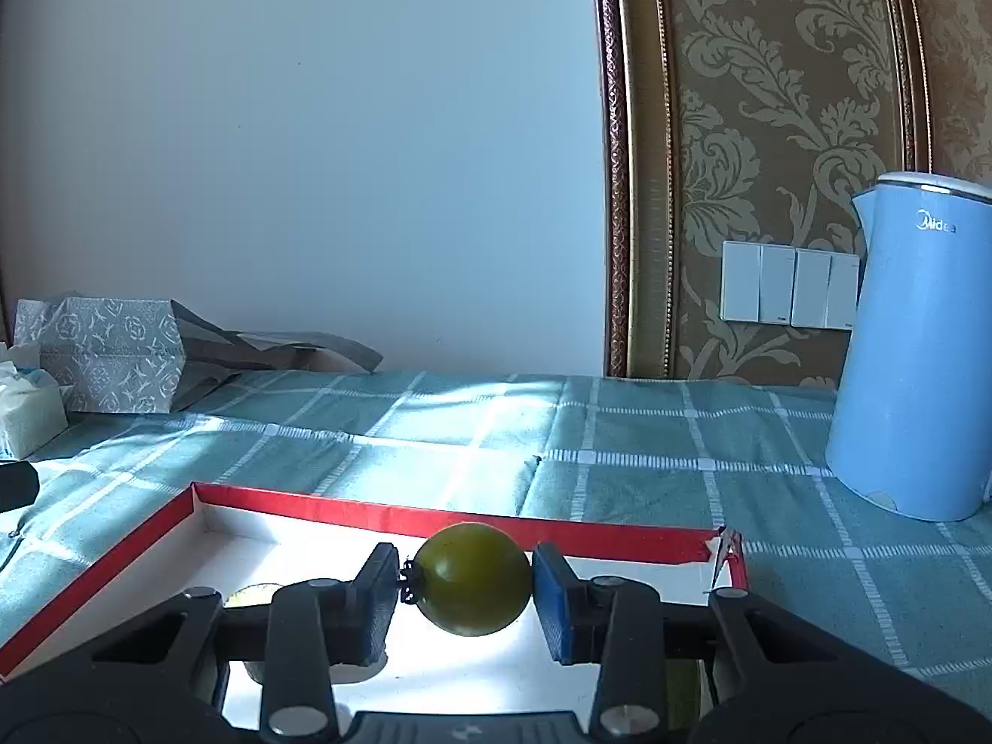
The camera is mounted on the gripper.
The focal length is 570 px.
In order to be centred horizontally, the blue kettle would have to be shifted to the left.
Moving the round green fruit seen at [471, 579] over to the blue kettle requires a horizontal shift in the frame to the right.
Toward the red-rimmed white tray seen at [395, 518], the blue kettle must move in the image in this vertical direction: down.
In this picture, the red-rimmed white tray seen at [395, 518] is positioned, with respect to the blue kettle, to the left.
The round green fruit seen at [471, 579] is the target; the vertical direction the blue kettle needs to travel in the image is down.
With the round green fruit seen at [471, 579] as reference, camera depth of the blue kettle: farther.
